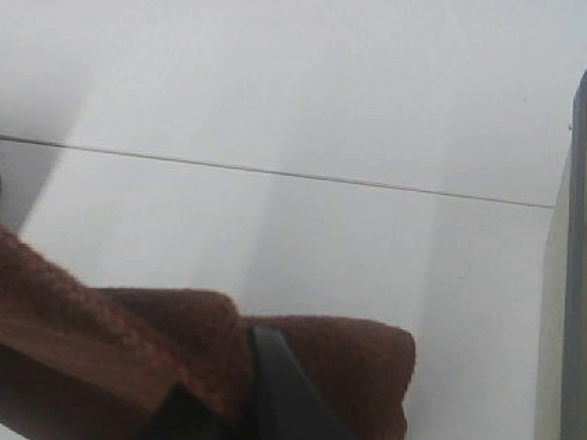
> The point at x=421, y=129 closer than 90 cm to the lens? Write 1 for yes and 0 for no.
1
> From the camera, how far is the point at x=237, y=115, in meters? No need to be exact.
Looks like 0.75 m.
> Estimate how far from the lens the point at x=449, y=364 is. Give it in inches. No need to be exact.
Somewhere near 23 in.
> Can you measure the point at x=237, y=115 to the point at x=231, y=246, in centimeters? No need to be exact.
About 16 cm apart.
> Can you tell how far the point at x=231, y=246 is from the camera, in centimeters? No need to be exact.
Estimated at 66 cm.
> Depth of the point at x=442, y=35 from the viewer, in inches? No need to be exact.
31 in or so.
